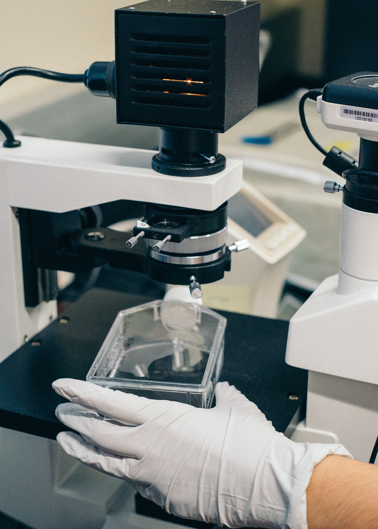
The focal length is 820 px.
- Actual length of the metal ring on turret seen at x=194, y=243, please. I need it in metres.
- 0.056 metres
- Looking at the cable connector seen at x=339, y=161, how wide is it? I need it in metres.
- 0.017 metres
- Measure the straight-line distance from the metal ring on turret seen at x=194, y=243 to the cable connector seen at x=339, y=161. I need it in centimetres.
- 11.8 centimetres
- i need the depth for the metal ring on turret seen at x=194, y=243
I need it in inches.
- 22.6 inches
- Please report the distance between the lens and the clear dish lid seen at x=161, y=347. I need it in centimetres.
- 61.7 centimetres
